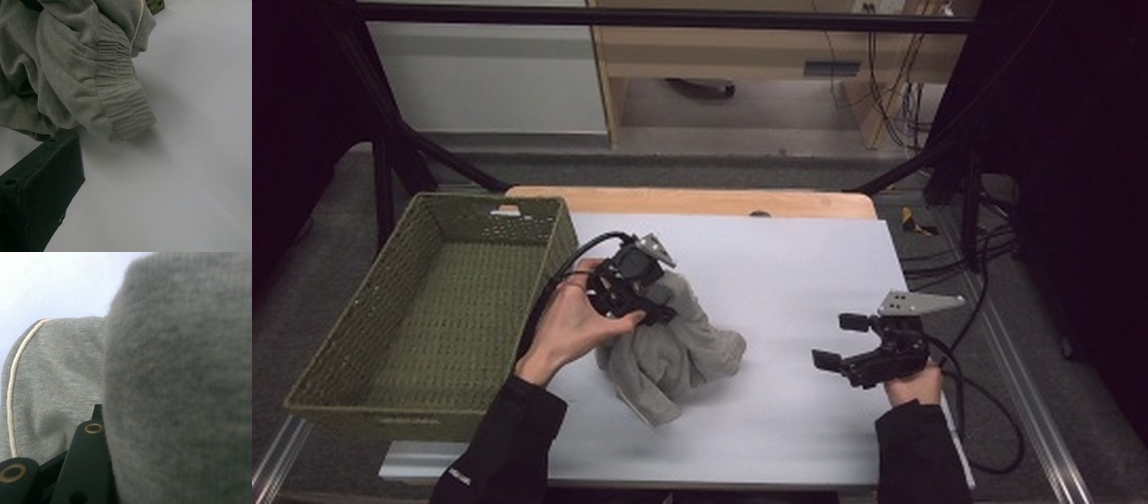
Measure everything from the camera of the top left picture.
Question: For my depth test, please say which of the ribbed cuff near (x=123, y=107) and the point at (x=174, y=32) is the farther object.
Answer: the point at (x=174, y=32)

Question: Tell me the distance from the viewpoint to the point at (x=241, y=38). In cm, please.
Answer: 33.0 cm

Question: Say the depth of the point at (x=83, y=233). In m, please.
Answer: 0.221 m

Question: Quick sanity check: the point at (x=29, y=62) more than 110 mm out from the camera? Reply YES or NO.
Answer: YES

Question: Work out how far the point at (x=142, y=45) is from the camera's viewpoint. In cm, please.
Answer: 26.7 cm

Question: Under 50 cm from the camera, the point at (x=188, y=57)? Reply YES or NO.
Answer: YES

